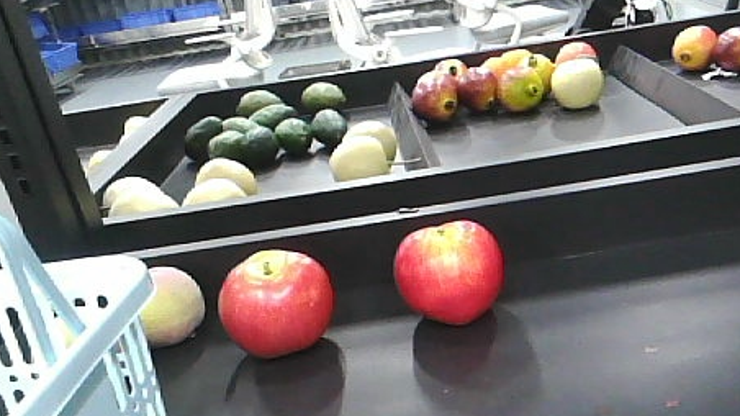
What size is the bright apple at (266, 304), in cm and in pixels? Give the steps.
True span ≈ 9.8 cm
Endpoints: (222, 320), (331, 283)
Span in pixels = √((331 − 222)² + (320 − 283)²) = 115 px
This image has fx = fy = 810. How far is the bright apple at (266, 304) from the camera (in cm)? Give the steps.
Depth = focal length × true span / span in pixels = 810 × 9.8 / 115 = 69.0 cm
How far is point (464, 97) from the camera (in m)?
1.419
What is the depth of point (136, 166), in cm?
120.4
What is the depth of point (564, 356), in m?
0.671
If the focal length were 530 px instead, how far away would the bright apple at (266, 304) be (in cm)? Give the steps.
Depth = focal length × true span / span in pixels = 530 × 9.8 / 115 = 45.2 cm
